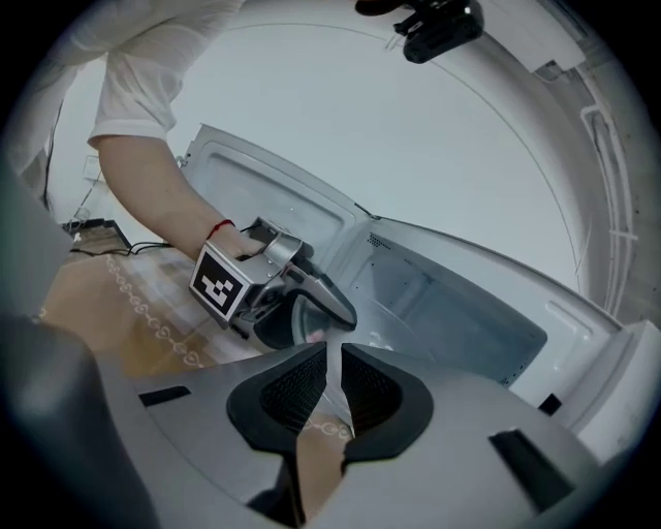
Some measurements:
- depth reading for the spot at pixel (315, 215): 26.6 cm.
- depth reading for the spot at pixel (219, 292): 12.3 cm.
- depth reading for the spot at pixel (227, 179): 21.0 cm.
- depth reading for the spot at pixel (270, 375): 6.1 cm.
